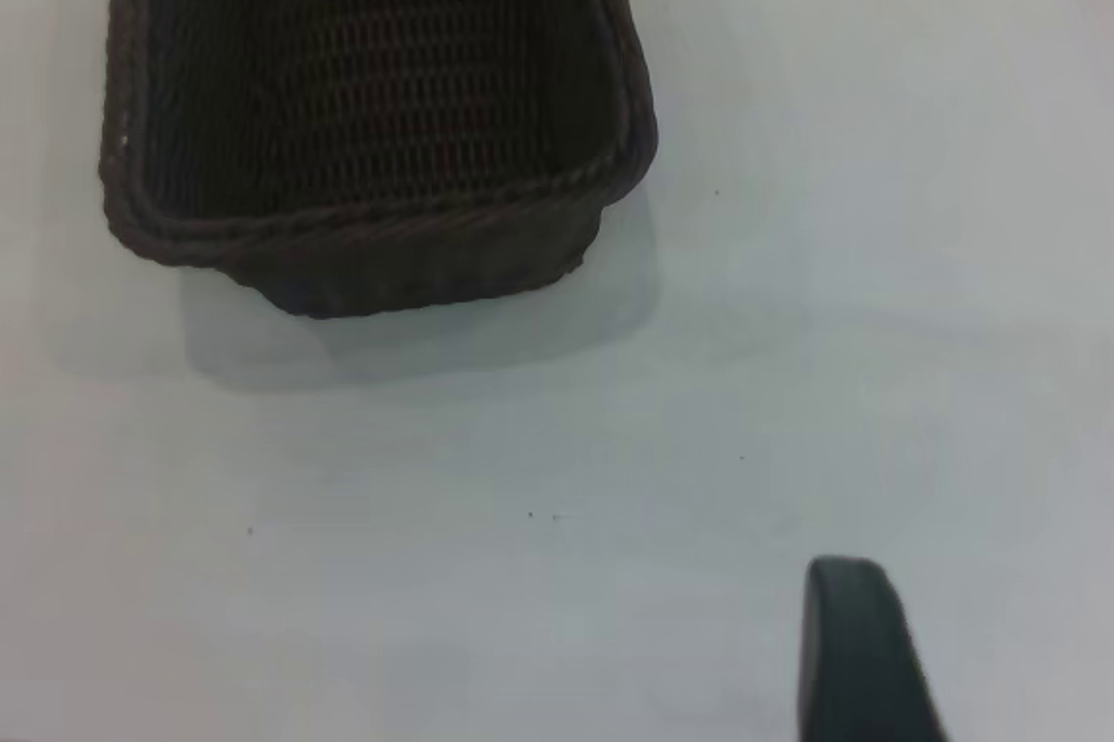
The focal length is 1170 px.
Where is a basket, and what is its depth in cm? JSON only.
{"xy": [376, 93], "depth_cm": 55.5}
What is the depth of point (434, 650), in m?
0.433
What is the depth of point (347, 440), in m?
0.476
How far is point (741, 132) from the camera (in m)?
0.565
